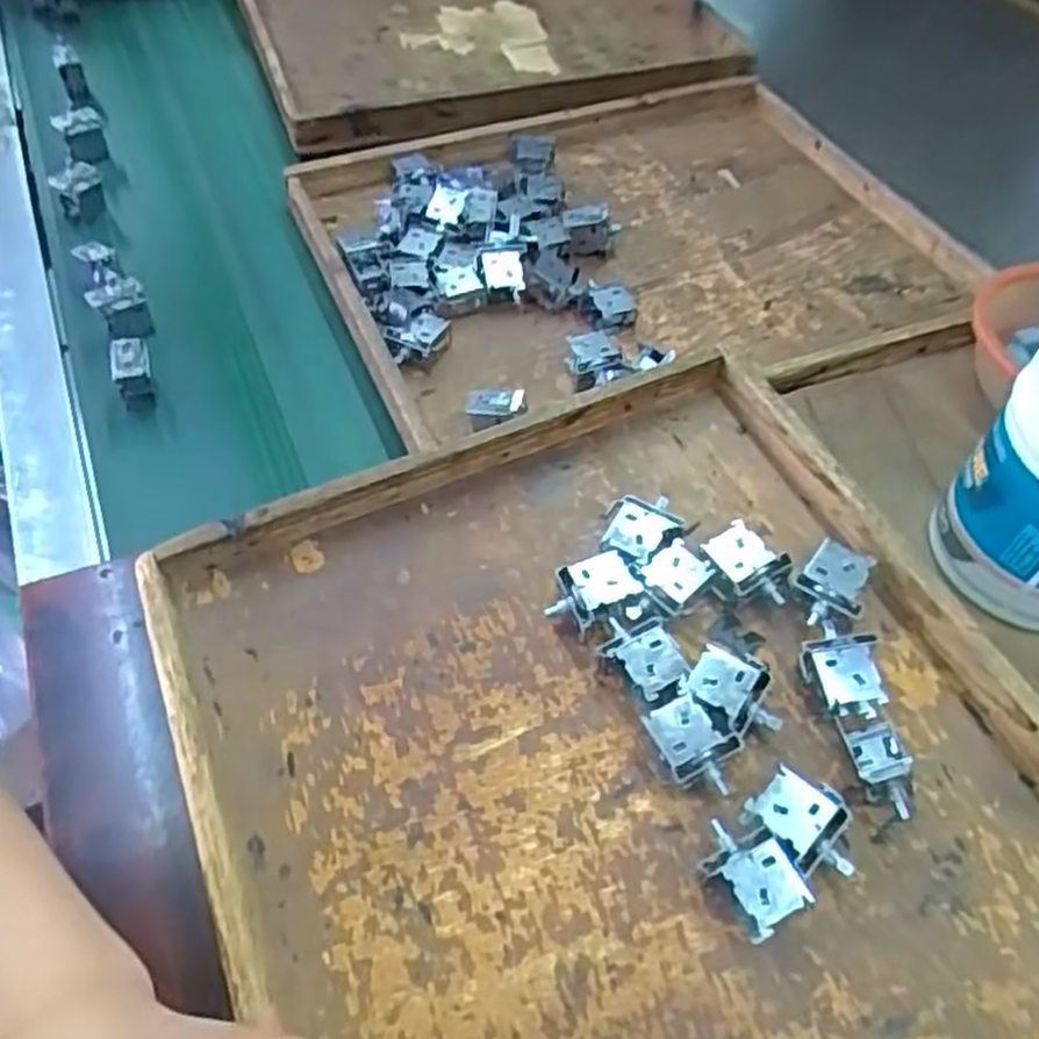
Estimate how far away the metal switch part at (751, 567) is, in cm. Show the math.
Opposite edges: (706, 558), (790, 558)
Physical size ≈ 4.8 cm
Apparent size = 790 - 706 = 84 px
Focal length ≈ 870 px
Distance from the camera = focal length · physical size / apparent size = 870 · 4.8 / 84 = 49.7 cm
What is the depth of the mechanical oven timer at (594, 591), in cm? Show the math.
Opposite edges: (546, 616), (627, 564)
Physical size ≈ 5.5 cm
Apparent size = √((627 - 546)² + (616 - 564)²) = 96 px
Distance from the camera = focal length · physical size / apparent size = 870 · 5.5 / 96 = 49.8 cm
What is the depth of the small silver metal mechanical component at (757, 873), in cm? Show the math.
Opposite edges: (711, 820), (787, 917)
Physical size ≈ 5.8 cm
Apparent size = √((787 - 711)² + (917 - 820)²) = 123 px
Distance from the camera = focal length · physical size / apparent size = 870 · 5.8 / 123 = 41.0 cm
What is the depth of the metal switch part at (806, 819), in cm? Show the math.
Opposite edges: (802, 776), (803, 875)
Physical size ≈ 4.8 cm
Apparent size = √((803 - 802)² + (875 - 776)²) = 99 px
Distance from the camera = focal length · physical size / apparent size = 870 · 4.8 / 99 = 42.2 cm
